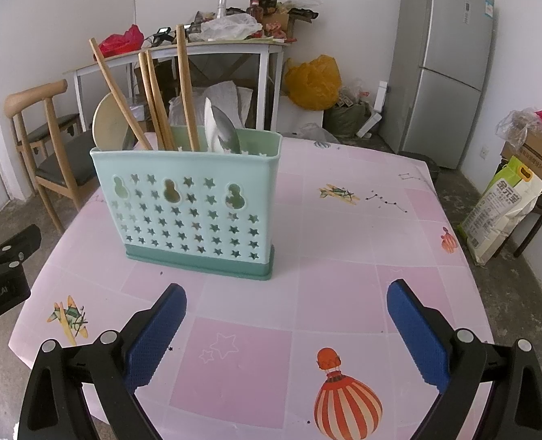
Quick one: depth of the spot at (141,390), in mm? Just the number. 158
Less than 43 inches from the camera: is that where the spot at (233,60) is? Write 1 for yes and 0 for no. 0
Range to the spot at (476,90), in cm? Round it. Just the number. 118
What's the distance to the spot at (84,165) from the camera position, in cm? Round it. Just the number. 58
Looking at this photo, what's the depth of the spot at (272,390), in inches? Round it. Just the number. 7
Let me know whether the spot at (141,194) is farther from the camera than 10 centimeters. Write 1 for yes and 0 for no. 1
